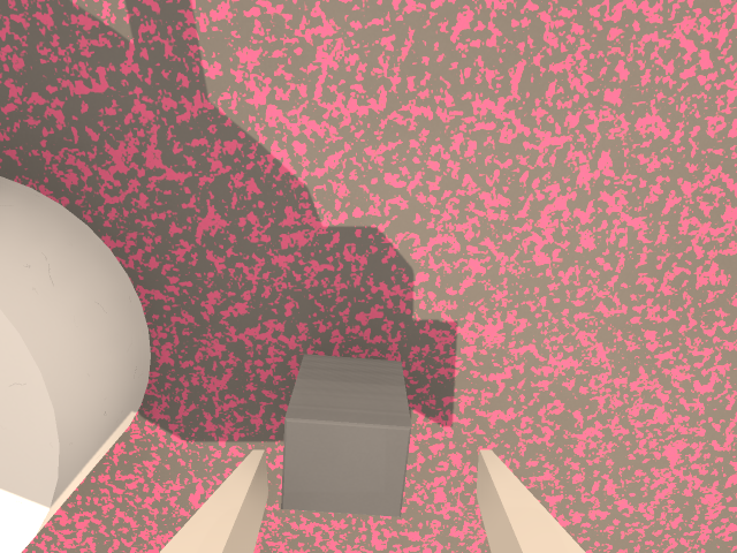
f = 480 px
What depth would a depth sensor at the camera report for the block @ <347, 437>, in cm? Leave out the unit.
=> 12.0
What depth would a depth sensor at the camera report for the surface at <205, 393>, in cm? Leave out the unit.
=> 16.0
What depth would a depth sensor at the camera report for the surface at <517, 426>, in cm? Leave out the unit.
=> 16.3
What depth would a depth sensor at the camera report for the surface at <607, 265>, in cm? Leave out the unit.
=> 14.8
